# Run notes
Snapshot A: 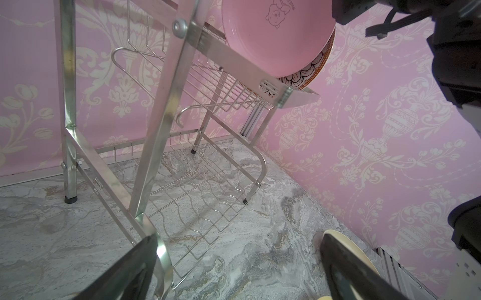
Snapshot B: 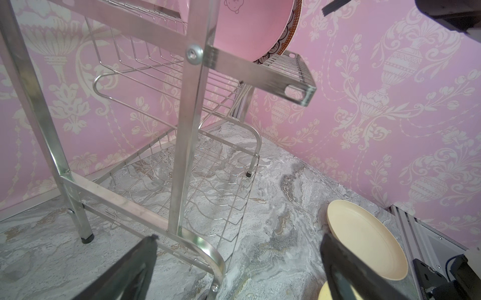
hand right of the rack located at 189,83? yep
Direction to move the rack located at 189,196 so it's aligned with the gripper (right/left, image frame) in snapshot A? right
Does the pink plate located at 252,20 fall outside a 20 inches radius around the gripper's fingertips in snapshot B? nope
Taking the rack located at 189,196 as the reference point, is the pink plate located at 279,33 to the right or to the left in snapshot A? right
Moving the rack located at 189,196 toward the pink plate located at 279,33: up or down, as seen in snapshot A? up
